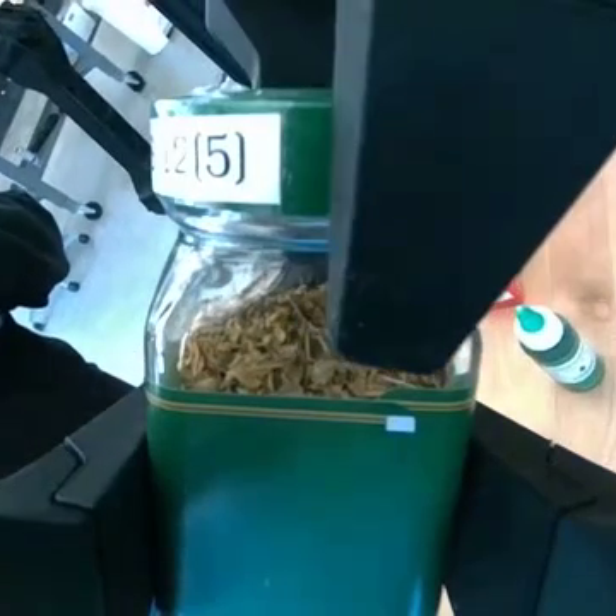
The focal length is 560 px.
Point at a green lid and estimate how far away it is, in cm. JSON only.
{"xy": [240, 142], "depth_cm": 6.4}
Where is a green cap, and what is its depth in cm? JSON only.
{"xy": [529, 319], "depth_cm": 36.7}
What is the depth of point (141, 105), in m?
3.90
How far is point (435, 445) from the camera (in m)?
0.07
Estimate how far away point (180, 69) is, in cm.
370.7
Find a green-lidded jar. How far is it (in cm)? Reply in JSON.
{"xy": [308, 444], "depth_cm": 7.0}
